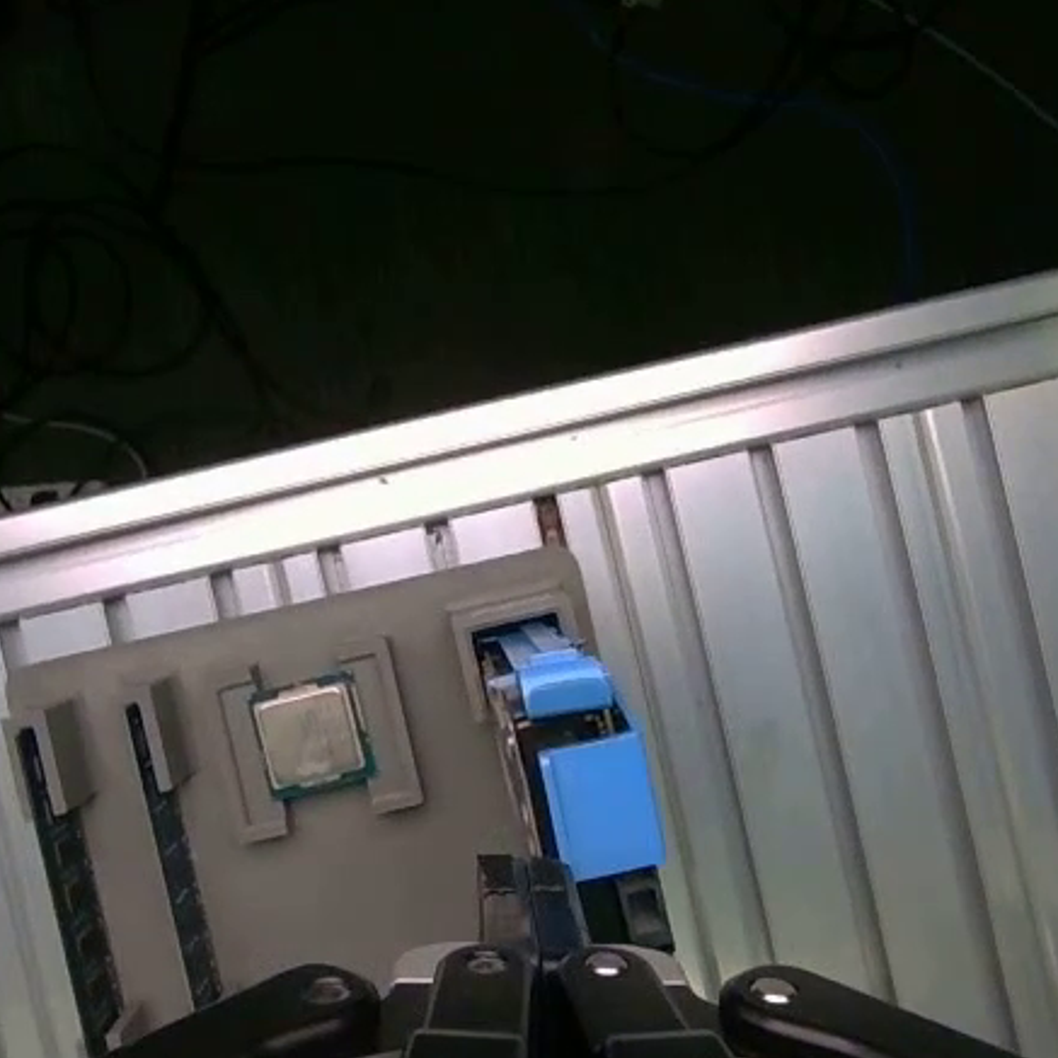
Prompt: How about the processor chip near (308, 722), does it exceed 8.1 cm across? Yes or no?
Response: no

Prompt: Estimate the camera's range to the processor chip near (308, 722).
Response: 32.6 cm

